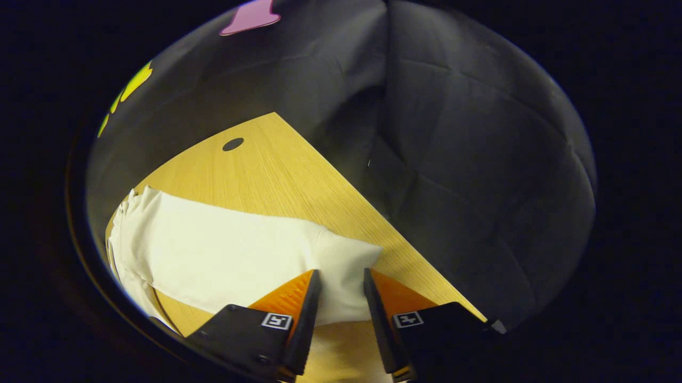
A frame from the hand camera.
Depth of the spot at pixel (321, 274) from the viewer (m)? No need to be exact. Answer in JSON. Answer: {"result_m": 0.12}
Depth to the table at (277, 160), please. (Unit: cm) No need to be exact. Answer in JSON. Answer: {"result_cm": 24}
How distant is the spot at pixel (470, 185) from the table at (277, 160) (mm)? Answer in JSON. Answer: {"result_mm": 438}
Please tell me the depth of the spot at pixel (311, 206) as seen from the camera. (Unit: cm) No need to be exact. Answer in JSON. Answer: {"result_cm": 18}
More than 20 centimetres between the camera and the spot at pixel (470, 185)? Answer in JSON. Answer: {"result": true}
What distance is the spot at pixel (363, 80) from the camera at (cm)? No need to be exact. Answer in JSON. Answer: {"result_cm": 43}
